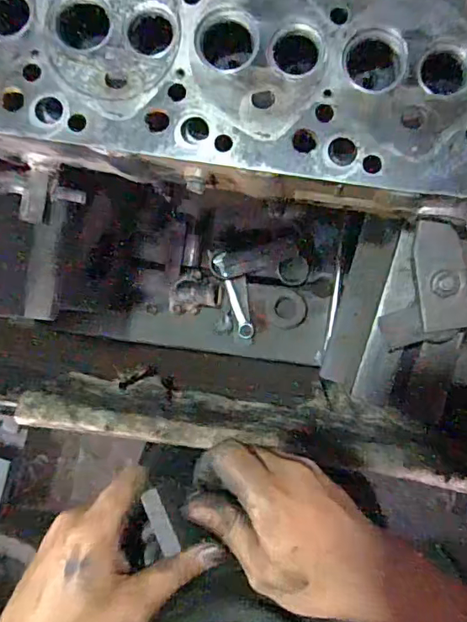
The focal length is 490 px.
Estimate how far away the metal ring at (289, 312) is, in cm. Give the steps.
Edges: (289, 289), (289, 329)
Actual size across the line of sight: about 6.4 cm
Size in pixels = 329 - 289 = 40 px
Distance from the camera = focal length * actual size / size in pixels = 490 * 6.4 / 40 = 78.4 cm
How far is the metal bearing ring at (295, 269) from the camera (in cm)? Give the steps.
Edges: (276, 270), (310, 270)
Actual size across the line of sight: about 5.2 cm
Size in pixels = 310 - 276 = 34 px
Distance from the camera = focal length * actual size / size in pixels = 490 * 5.2 / 34 = 74.9 cm
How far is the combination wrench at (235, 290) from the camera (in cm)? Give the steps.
Edges: (221, 252), (253, 337)
Actual size across the line of sight: about 14.4 cm
Size in pixels = sqrt((253 - 221)^2 + (337 - 252)^2) = 91 px
Distance from the camera = focal length * actual size / size in pixels = 490 * 14.4 / 91 = 77.5 cm
